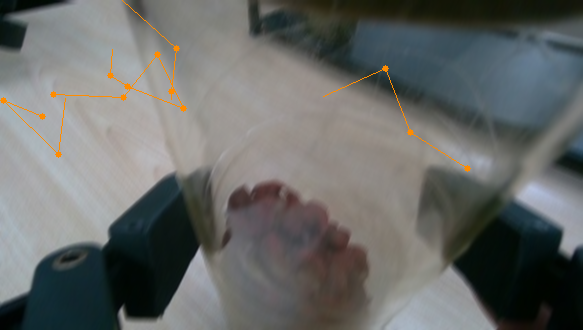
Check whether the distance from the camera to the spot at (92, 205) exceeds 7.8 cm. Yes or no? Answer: Yes.
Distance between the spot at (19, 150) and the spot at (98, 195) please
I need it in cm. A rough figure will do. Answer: Around 8 cm, point to point.
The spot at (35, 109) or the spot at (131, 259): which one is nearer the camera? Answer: Closer: the spot at (131, 259)
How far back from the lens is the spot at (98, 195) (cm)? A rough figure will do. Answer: The spot at (98, 195) sits about 18 cm away.
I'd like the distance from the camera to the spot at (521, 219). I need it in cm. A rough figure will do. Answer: Estimated at 7 cm.
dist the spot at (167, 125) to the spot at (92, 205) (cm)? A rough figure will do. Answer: It comes to 8 cm.
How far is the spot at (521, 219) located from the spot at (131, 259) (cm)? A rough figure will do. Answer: It comes to 9 cm.
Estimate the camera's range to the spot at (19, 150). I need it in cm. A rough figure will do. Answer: The camera is 20 cm from the spot at (19, 150).
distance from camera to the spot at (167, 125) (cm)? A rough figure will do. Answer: Estimated at 23 cm.
